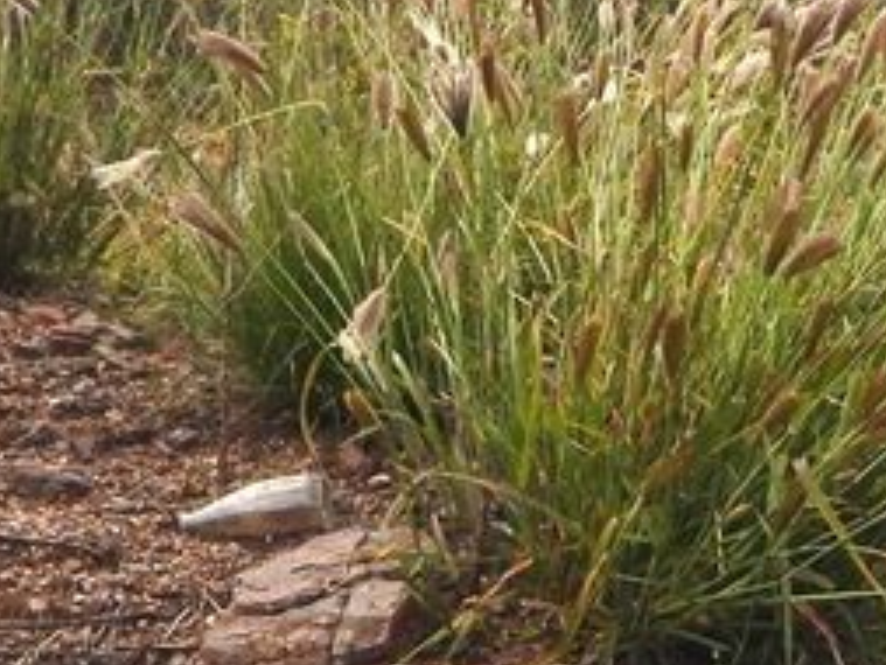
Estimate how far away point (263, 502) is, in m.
2.641
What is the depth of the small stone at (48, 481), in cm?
279.8
